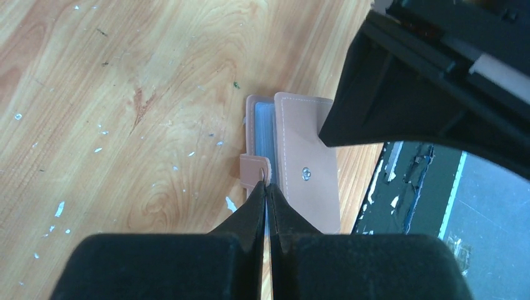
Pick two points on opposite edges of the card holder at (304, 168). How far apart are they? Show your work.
Actual span ~ 7.0 cm
Edges: (240, 163), (336, 163)
Span in the image = 336 - 240 = 96 px
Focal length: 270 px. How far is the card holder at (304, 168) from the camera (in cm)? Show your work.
Depth = focal length * actual span / span in the image = 270 * 7.0 / 96 = 19.7 cm
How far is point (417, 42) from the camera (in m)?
0.111
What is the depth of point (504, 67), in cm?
9.4
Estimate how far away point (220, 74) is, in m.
0.192
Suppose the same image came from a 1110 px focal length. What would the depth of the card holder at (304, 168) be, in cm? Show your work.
Depth = focal length * actual span / span in the image = 1110 * 7.0 / 96 = 80.9 cm
